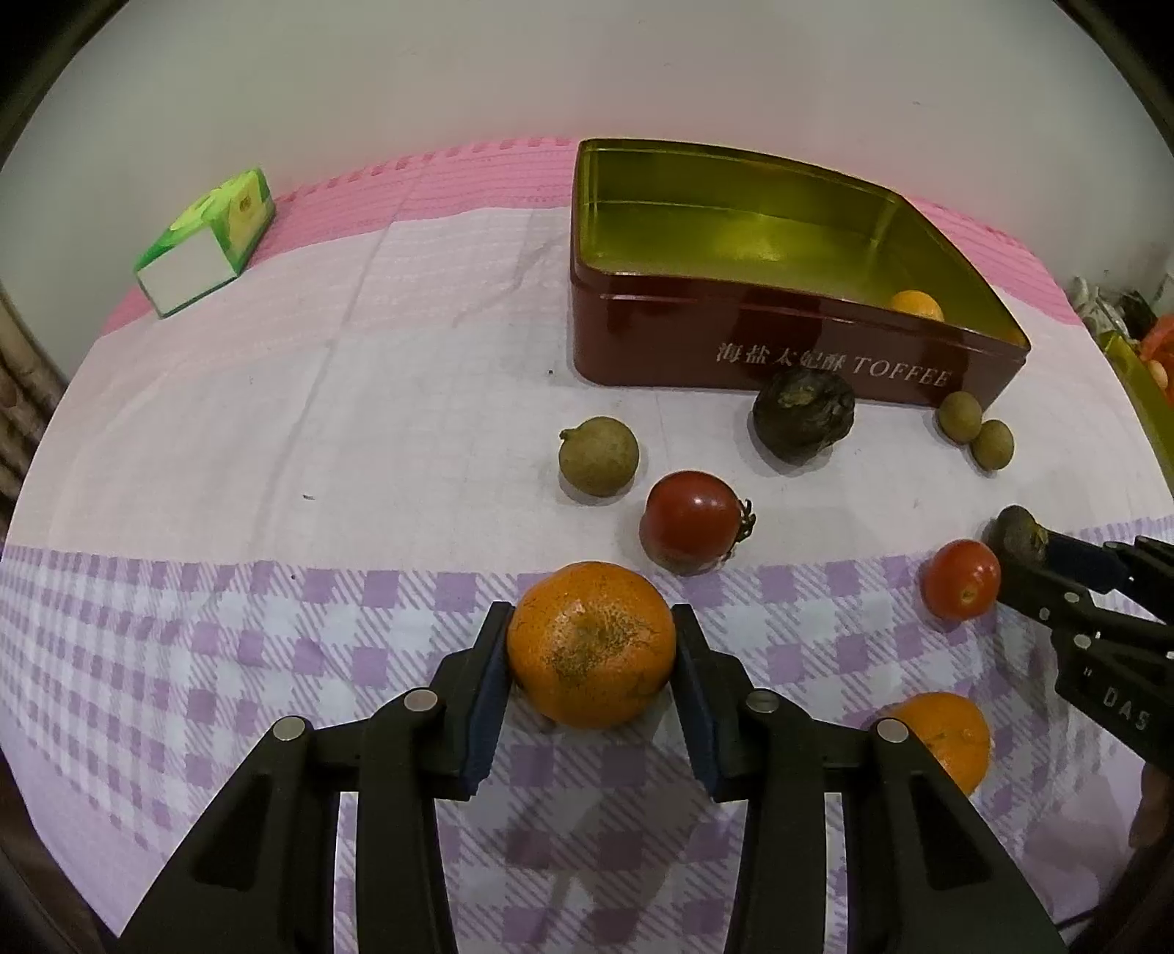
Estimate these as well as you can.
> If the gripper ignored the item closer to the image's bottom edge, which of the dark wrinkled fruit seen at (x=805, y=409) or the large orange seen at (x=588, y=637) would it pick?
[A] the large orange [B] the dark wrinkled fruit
B
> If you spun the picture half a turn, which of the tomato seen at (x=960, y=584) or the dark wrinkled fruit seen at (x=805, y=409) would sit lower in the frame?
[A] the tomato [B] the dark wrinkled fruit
B
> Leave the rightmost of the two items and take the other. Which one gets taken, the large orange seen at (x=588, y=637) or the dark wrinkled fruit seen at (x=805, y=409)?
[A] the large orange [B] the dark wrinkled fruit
A
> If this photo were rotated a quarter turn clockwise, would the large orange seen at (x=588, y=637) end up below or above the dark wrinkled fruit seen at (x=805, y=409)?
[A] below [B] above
B
